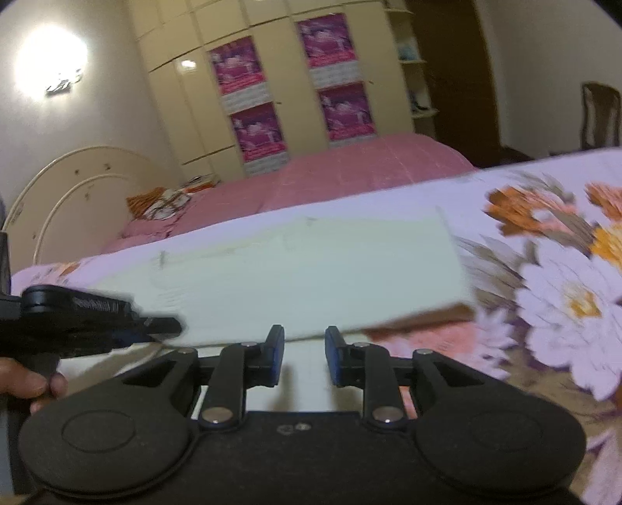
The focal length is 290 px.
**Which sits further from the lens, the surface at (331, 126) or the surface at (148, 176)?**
the surface at (331, 126)

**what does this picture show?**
a black two-jaw gripper facing a folded pale cloth on a flowery bed sheet in a bedroom.

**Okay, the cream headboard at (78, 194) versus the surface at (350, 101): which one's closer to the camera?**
the cream headboard at (78, 194)

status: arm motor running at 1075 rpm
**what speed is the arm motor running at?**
it's running at 1075 rpm.

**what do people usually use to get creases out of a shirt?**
an iron

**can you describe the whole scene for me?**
it's a bedroom seen from low over a bed with a floral sheet, with a folded pale cloth lying in front of a black gripper. behind it there's another pink-covered surface, a curved headboard and tall cream cupboards with pink posters on them. a bright light shines on the wall at the left, and a chair stands off to the right.

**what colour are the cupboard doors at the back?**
cream

